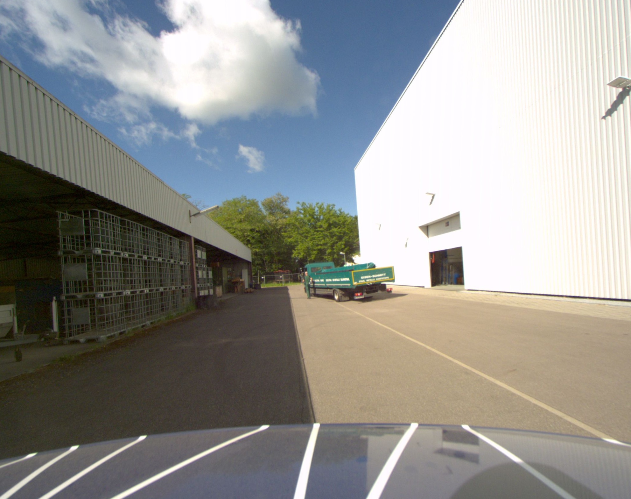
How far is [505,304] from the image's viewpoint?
10559 millimetres

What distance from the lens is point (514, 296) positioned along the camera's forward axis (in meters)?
12.2

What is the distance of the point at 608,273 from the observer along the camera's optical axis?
852cm

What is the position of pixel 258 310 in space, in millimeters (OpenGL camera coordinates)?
(-2875, -3091, -14295)

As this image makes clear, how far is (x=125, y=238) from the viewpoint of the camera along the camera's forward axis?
32.1ft

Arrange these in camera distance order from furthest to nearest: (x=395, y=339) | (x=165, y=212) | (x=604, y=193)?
(x=165, y=212) > (x=604, y=193) > (x=395, y=339)

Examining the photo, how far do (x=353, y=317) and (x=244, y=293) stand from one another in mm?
20329

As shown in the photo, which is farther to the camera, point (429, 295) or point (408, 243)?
point (408, 243)

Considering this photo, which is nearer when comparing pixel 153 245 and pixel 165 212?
pixel 153 245

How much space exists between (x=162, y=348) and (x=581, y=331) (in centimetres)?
985

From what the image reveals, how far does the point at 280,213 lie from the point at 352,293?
156 ft

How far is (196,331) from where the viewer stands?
9.53m

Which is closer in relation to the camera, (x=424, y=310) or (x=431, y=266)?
(x=424, y=310)

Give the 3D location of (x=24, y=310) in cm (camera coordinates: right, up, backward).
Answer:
(-797, -168, -783)

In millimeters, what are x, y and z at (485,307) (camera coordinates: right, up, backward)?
(6219, -2137, -10402)

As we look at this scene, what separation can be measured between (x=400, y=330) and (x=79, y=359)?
7937 millimetres

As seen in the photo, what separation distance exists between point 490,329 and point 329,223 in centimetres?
4706

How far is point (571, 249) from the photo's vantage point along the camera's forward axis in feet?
31.7

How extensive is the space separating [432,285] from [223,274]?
20839 mm

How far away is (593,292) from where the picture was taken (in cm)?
892

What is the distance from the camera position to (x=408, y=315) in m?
10.4

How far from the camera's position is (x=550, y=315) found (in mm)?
8088

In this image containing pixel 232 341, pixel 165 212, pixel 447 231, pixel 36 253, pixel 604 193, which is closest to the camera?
pixel 232 341
